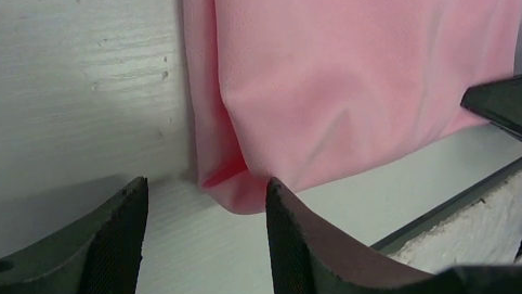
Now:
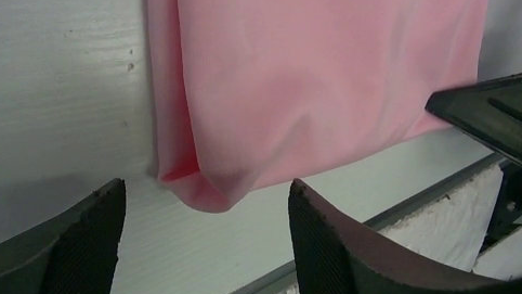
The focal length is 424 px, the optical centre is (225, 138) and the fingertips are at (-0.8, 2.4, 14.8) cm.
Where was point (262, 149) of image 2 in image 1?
[302, 149]
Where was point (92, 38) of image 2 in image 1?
[126, 46]
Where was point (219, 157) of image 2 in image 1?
[258, 159]
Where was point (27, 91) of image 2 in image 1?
[62, 103]
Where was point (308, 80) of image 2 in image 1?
[345, 77]
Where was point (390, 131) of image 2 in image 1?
[427, 128]
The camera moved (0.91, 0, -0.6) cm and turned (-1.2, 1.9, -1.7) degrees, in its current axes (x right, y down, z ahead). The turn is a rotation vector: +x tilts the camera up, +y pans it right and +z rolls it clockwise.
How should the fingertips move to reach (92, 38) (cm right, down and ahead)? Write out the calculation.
Same point in image 1: (126, 46)
Lens distortion: small
Corrected for the turn = (126, 46) rotated by (1.2, -1.9, 1.7) degrees = (113, 33)
Parallax in x = 113 - 92 = 21 px
Pixels from centre = 113 - 225 = -112 px
Depth = (focal length * move right - pixels from centre * move ahead) / parallax = (424 * 0.91 - (-112) * (-0.6)) / 21 = (385.84 - 67.2) / 21 = 318.64 / 21 = 15.2 cm
Right of the camera = (x - centre x) * depth / focal length = (92 - 225) * 15.2 / 424 = -4.8 cm
Down from the camera = (y - centre y) * depth / focal length = (38 - 138) * 15.2 / 424 = -3.6 cm
Offset = (right, down, depth) - fingertips = (-4.8, -3.6, 15.2) - (-0.8, 2.4, 14.8) = (-4.0, -6.0, 0.4) cm
Between the fingers? no
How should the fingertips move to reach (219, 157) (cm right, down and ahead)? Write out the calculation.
Same point in image 1: (258, 159)
Lens distortion: small
Corrected for the turn = (258, 159) rotated by (1.2, -1.9, 1.7) degrees = (243, 151)
Parallax in x = 243 - 219 = 24 px
Pixels from centre = 243 - 225 = 18 px
Depth = (focal length * move right - pixels from centre * move ahead) / parallax = (424 * 0.91 - 18 * (-0.6)) / 24 = (385.84 - (-10.8)) / 24 = 396.64 / 24 = 16.5 cm
Right of the camera = (x - centre x) * depth / focal length = (219 - 225) * 16.5 / 424 = -0.2 cm
Down from the camera = (y - centre y) * depth / focal length = (157 - 138) * 16.5 / 424 = 0.7 cm
Offset = (right, down, depth) - fingertips = (-0.2, 0.7, 16.5) - (-0.8, 2.4, 14.8) = (0.6, -1.7, 1.7) cm
Between the fingers? no
